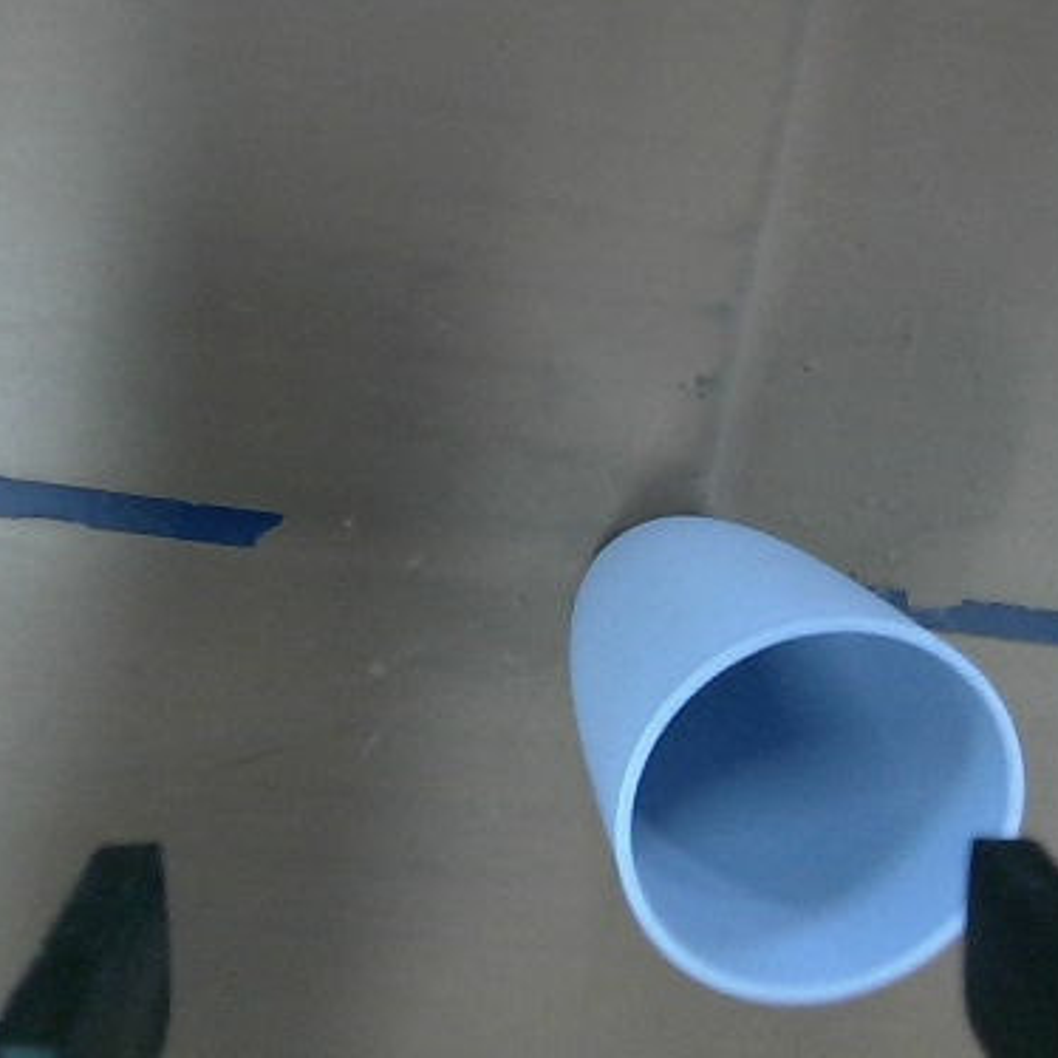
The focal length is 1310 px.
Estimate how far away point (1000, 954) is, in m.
0.136
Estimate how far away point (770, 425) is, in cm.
34.8
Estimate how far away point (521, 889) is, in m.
0.369
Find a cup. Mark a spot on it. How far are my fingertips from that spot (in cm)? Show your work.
Where the fingertips would meet: pixel (572, 854), depth ≈ 16.0 cm
Cup: pixel (799, 759), depth ≈ 32.3 cm
Ahead = object depth - fingertip depth = 32.3 - 16.0 = 16.3 cm
Right of the fingertips ≈ 6.8 cm
Down from the fingertips ≈ 3.6 cm
Straight-line distance = √(ahead² + right² + down²) = √(16.3² + 6.8² + 3.6²) = 18.0 cm
